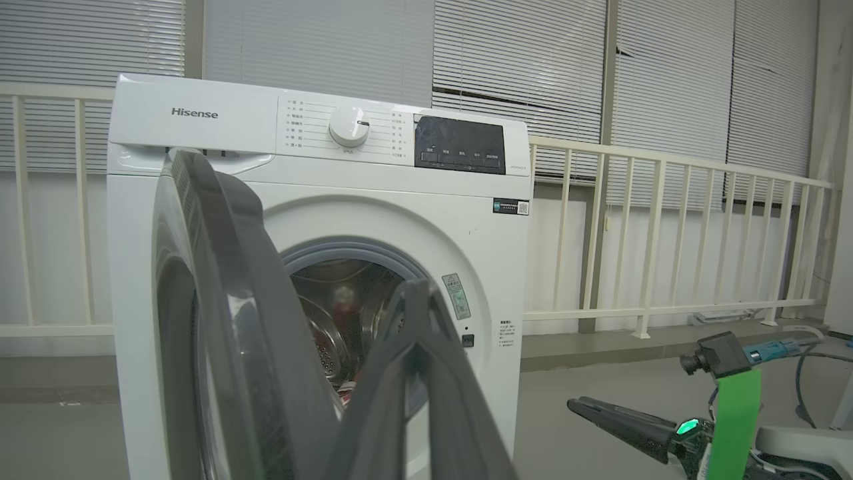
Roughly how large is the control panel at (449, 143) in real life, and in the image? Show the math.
Actual size ≈ 14.4 cm
Endpoints: (414, 140), (504, 148)
Apparent size = sqrt((504 - 414)^2 + (148 - 140)^2) = 90 px
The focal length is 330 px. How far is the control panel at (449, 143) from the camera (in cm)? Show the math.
Distance from the camera = focal length * actual size / apparent size = 330 * 14.4 / 90 = 52.8 cm
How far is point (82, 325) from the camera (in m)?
0.857
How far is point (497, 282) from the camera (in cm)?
51.0
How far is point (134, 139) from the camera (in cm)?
37.7
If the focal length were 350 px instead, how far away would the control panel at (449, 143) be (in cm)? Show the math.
Distance from the camera = focal length * actual size / apparent size = 350 * 14.4 / 90 = 56.0 cm
